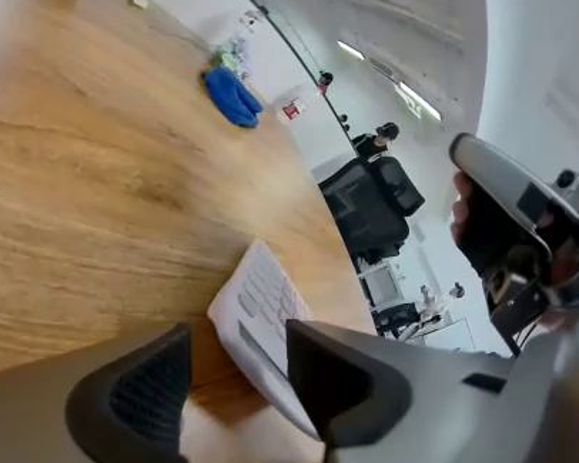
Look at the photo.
**Question:** Between the spot at pixel column 241, row 121 and the spot at pixel column 228, row 158, what's closest to the camera?
**Answer:** The closer one is the spot at pixel column 228, row 158.

**Question:** What's the camera's distance to the spot at pixel column 411, row 205?
**Answer:** It's 43.0 inches away.

**Question:** What's the depth to the spot at pixel column 297, row 248?
**Answer:** About 13.4 inches from the camera.

**Question:** Given the spot at pixel column 244, row 130 and the spot at pixel column 278, row 299, return the one closer to the camera.
**Answer:** Pretty sure it's the spot at pixel column 278, row 299.

